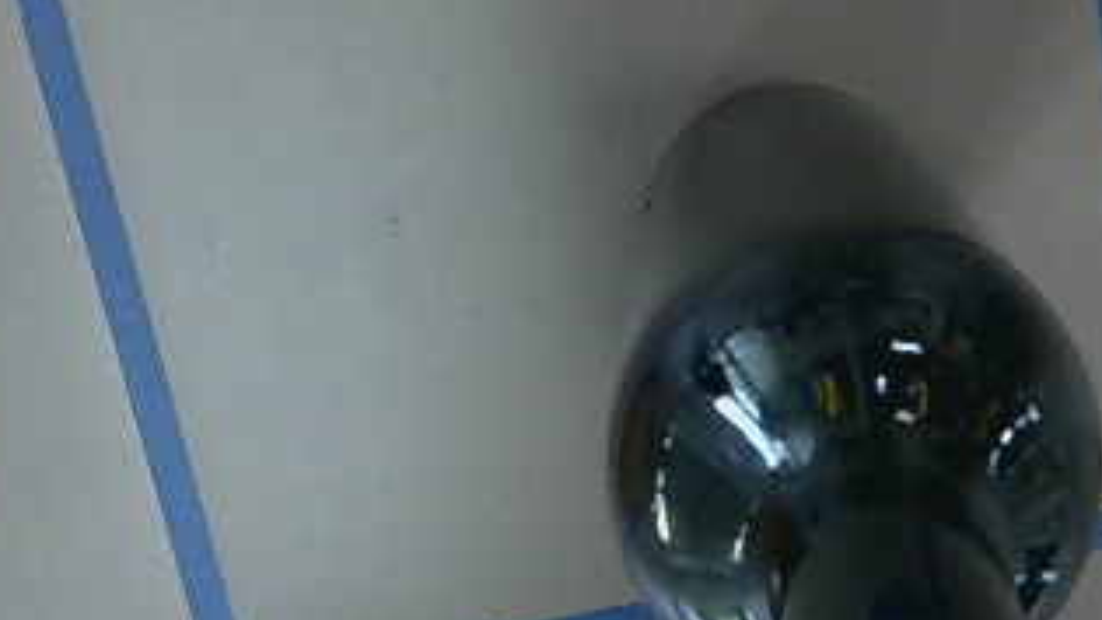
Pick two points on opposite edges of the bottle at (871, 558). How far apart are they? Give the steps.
Physical span ≈ 6.5 cm
Opposite edges: (636, 574), (1090, 544)
Span in the image = √((1090 − 636)² + (574 − 544)²) = 455 px
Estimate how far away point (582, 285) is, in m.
0.386
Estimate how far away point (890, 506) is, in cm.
19.8
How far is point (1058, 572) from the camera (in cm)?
23.0
